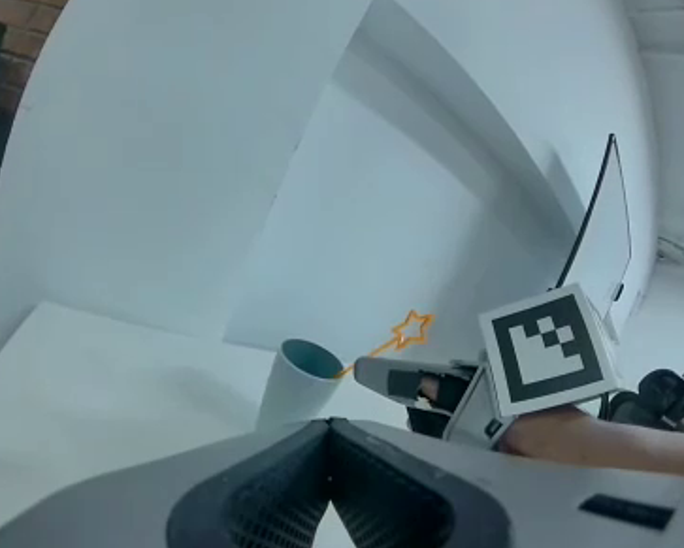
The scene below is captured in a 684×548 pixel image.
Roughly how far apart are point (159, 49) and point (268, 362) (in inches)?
20.20

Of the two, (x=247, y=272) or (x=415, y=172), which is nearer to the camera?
(x=247, y=272)

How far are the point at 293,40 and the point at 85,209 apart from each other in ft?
1.272

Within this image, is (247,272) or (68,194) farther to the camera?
(247,272)

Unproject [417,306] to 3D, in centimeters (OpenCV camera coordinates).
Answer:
(25.1, 10.5, 92.8)

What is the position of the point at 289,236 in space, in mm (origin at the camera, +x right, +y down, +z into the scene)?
(-121, -88, 647)

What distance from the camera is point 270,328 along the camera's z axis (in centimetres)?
70.3

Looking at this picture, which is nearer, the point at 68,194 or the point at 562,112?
the point at 68,194

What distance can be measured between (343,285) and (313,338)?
17.1 centimetres

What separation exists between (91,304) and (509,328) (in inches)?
20.14

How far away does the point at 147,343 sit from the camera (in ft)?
1.159

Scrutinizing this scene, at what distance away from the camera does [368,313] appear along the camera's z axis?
839 millimetres

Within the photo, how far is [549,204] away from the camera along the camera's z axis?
96.5cm

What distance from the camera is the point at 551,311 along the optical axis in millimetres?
147

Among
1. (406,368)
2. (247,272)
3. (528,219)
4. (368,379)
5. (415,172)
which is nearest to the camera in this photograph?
(406,368)

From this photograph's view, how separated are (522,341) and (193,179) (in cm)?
41.7

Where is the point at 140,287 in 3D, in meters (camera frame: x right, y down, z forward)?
(-0.304, 0.018, 0.370)

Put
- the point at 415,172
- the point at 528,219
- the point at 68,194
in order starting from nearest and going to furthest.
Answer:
the point at 68,194
the point at 415,172
the point at 528,219

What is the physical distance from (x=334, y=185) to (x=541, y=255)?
115.7 centimetres

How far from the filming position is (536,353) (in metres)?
0.140

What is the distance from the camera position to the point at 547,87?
0.694m

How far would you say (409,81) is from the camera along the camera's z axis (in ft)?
2.138

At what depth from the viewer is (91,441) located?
0.584 feet
